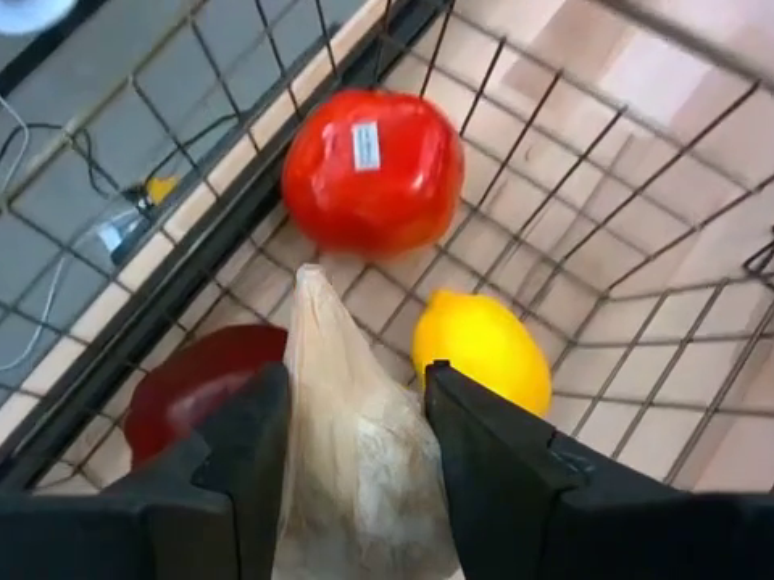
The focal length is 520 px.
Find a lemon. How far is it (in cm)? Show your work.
Pixel: (470, 332)
Edges: (418, 324), (547, 367)
Apparent size = √((547 − 418)² + (367 − 324)²) = 136 px
True size ≈ 5.4 cm
Distance = focal length × true size / apparent size = 520 × 5.4 / 136 = 20.6 cm
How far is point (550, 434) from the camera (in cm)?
7.3
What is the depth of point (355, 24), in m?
0.291
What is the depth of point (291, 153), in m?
0.232
